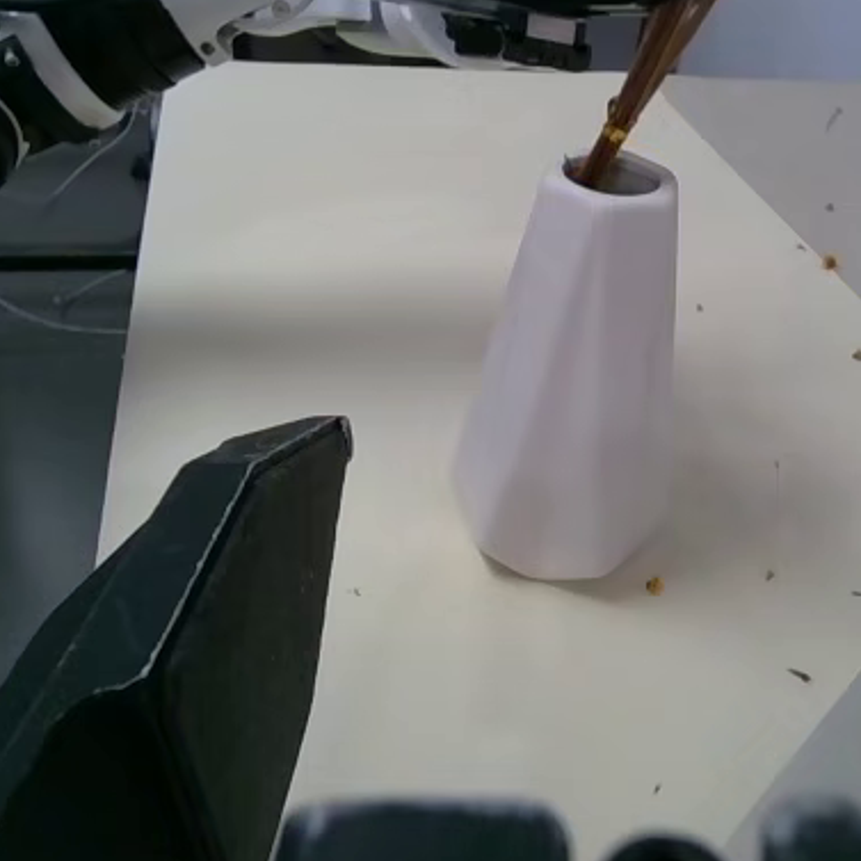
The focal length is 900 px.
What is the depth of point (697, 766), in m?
0.290
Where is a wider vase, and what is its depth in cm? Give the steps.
Location: (562, 462)
Edges: (561, 579), (570, 163)
Apparent span = √((570 − 561)² + (579 − 163)²) = 416 px
True span ≈ 14.3 cm
Depth = focal length × true span / apparent span = 900 × 14.3 / 416 = 30.9 cm
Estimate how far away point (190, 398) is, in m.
0.396
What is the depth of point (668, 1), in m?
0.238
